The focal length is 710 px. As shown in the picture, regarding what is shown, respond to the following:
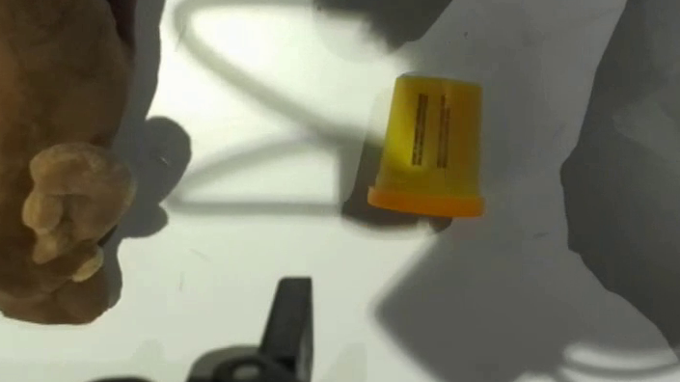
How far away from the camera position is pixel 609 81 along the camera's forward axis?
32.5 cm

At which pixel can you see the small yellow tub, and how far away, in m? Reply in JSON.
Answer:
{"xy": [434, 143], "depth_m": 0.300}

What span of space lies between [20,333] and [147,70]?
0.143 meters

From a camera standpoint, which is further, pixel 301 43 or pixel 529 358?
pixel 529 358

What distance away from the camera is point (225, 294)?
345mm

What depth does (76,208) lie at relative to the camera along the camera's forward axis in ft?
0.835

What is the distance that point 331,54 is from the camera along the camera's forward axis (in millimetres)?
320

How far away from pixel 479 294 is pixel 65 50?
0.711 feet

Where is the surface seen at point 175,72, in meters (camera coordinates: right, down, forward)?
(-0.073, -0.053, 0.320)

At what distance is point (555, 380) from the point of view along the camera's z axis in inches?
14.22

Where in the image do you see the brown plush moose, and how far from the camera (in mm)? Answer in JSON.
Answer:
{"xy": [44, 37], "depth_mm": 237}

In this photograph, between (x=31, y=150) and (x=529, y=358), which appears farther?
(x=529, y=358)

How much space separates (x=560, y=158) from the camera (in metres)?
0.333

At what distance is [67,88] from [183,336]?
14.5 centimetres

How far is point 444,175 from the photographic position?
299 millimetres

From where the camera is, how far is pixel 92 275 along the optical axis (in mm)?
294

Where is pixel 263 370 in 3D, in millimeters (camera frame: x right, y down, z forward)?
(-12, 30, 116)

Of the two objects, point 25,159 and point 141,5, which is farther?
point 141,5

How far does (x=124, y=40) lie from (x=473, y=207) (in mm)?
163
